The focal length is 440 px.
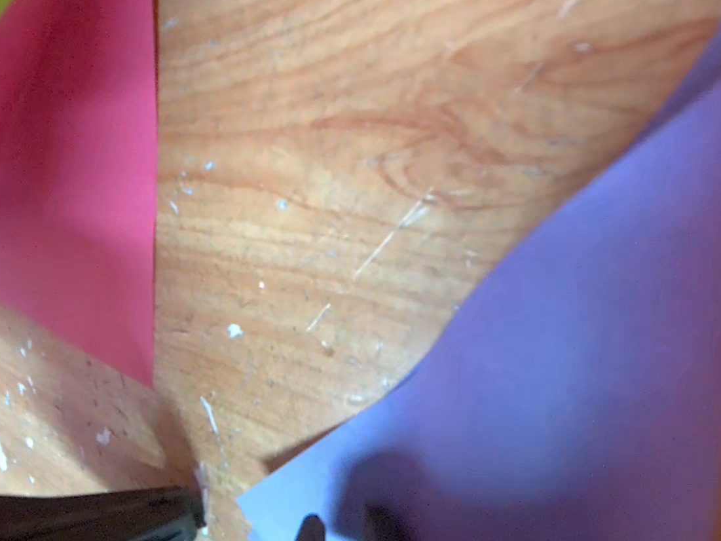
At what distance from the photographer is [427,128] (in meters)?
0.083

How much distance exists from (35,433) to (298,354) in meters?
0.157

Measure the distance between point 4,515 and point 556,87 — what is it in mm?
149

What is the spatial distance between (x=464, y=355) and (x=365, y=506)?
0.039 meters

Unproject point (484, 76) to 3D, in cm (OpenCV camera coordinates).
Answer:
(2.1, -3.1, 7.7)

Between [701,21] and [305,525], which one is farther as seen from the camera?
[305,525]

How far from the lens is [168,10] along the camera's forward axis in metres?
0.116

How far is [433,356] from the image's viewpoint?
0.276ft

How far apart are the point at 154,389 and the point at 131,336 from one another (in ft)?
0.057

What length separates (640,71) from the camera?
0.066m

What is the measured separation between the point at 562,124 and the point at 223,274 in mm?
83

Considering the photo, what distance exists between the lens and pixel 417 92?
0.083m

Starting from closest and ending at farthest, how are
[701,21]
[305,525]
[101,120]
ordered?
[701,21] < [305,525] < [101,120]

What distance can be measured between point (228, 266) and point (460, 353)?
2.50 inches

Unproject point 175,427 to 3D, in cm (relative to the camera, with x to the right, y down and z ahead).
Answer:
(-5.7, 4.5, 13.0)

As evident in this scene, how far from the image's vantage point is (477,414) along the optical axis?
0.256 feet

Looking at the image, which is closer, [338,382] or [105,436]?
[338,382]

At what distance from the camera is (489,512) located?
0.078 metres

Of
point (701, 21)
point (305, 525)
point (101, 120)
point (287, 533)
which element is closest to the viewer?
point (701, 21)

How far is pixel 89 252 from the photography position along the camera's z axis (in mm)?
146

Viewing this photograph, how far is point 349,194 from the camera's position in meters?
0.093

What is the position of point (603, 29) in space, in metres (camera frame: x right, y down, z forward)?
(0.036, -0.033, 0.068)
